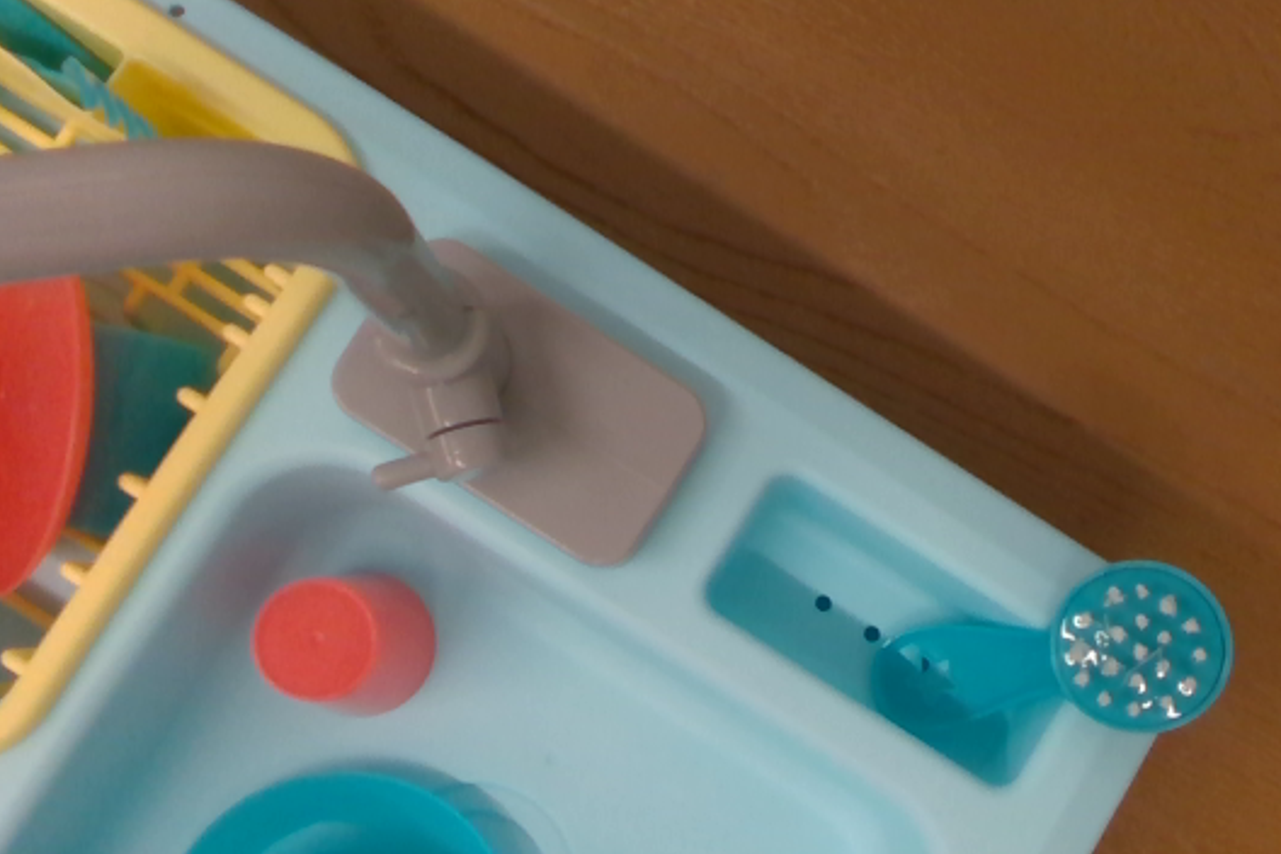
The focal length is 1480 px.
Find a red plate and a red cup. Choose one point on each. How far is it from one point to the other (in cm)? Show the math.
Red plate: pixel (13, 423), depth ≈ 38.2 cm
Red cup: pixel (345, 641), depth ≈ 37.2 cm
Difference across the image ≈ 10.3 cm
Depth difference = 38.2 - 37.2 = 1.0 cm
Total distance = √(difference across the image² + depth difference²) = √(10.3² + 1.0²) = 10.3 cm
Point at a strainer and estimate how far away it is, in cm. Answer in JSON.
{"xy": [1136, 646], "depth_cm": 35.0}
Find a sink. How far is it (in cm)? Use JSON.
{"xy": [663, 743], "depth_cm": 42.6}
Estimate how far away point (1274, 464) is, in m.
0.479
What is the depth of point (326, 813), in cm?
41.3
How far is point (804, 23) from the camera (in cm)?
48.3
